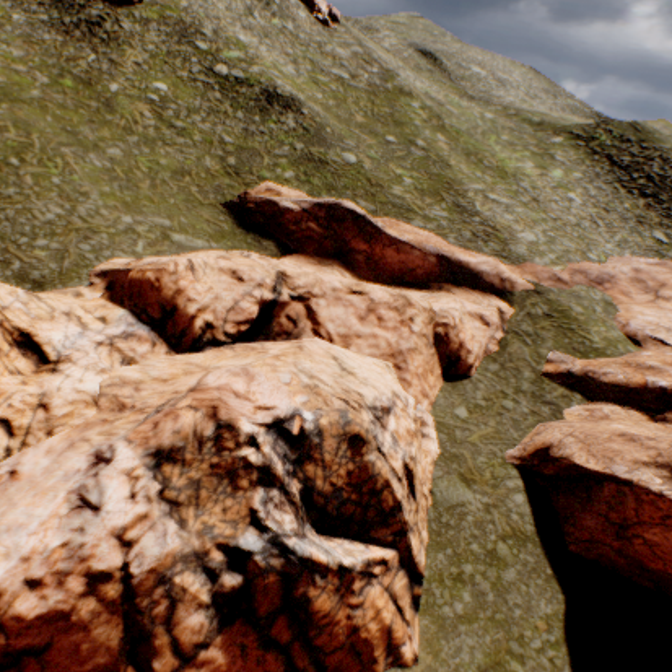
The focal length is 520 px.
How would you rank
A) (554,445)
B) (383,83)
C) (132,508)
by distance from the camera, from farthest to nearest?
(383,83), (554,445), (132,508)

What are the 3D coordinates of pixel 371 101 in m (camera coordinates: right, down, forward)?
(2.89, -20.30, 49.57)

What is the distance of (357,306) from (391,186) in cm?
1710

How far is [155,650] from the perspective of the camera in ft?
37.5

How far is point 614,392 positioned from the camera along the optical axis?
27.9 metres

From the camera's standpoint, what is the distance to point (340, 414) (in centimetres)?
1587

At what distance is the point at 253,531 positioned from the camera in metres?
13.0

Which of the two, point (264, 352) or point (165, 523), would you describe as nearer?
point (165, 523)

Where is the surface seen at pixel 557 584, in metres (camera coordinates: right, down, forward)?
(8.49, 9.67, 19.81)

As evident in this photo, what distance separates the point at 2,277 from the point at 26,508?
1378 cm

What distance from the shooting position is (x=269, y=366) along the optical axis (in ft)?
57.2

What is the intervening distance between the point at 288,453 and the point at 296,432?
2.17ft

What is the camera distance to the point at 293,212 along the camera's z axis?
1262 inches

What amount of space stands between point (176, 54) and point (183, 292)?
95.4 ft

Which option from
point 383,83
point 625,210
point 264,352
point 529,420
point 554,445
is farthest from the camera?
point 383,83

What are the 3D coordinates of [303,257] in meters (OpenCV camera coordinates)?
(-2.01, -4.38, 31.19)

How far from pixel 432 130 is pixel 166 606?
1822 inches

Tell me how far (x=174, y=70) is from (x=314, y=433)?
36.2 meters

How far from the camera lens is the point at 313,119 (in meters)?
42.0

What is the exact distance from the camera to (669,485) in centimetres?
2006

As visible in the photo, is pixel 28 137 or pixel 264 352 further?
pixel 28 137

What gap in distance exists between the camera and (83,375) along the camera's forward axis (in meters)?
18.2

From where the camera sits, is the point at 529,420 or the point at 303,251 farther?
the point at 303,251
